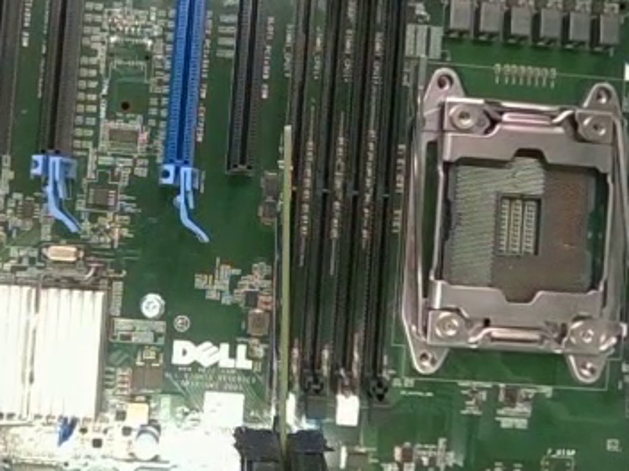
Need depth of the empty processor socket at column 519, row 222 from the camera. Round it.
25 centimetres

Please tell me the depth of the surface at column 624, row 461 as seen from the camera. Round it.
26 centimetres

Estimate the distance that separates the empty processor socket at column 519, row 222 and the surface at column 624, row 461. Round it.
9 centimetres

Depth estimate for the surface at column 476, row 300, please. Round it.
24 centimetres

